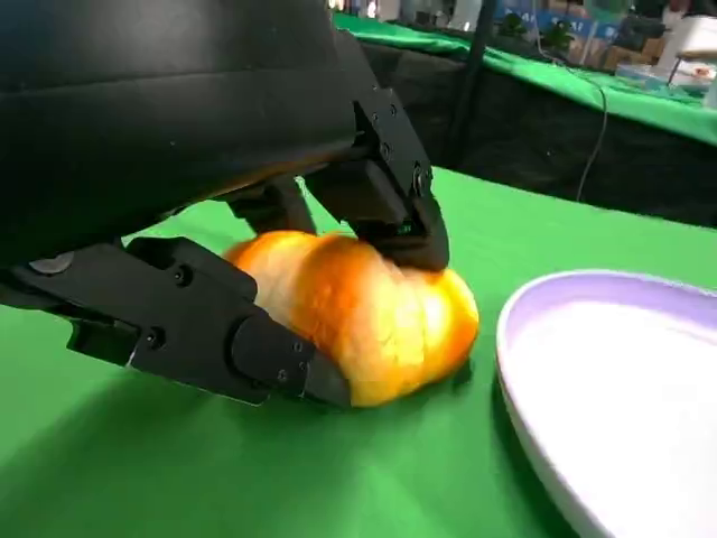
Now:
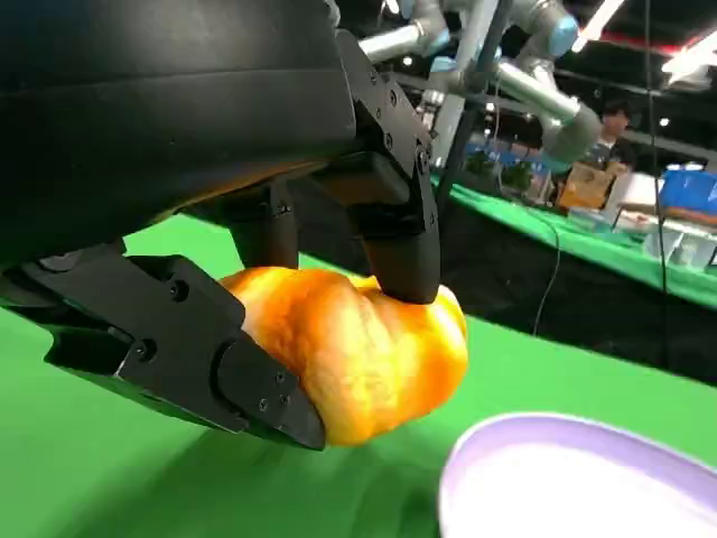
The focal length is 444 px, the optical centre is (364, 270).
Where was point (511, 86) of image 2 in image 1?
out of view
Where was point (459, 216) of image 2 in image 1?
[493, 84]
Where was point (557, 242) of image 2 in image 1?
[604, 104]
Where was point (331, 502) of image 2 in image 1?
hidden
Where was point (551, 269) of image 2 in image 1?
[596, 136]
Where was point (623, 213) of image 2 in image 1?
[681, 65]
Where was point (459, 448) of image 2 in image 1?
[511, 307]
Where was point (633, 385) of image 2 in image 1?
[688, 245]
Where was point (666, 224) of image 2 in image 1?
out of view
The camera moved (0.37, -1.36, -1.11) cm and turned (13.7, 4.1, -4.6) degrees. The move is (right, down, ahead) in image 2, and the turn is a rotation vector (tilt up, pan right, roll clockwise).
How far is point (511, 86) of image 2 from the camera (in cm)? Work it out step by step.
In image 1: out of view, so can't triangulate
Depth ≈ 132.4 cm
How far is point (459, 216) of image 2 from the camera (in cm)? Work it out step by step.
In image 1: (493, 84)
Lens distortion: small
With the camera's turn undone = (493, 84) rotated by (-13.7, -4.1, 4.6) degrees = (461, 210)
Disparity in y = 210 - 216 = -6 px, too small to triangulate
Depth ≈ 80.5 cm
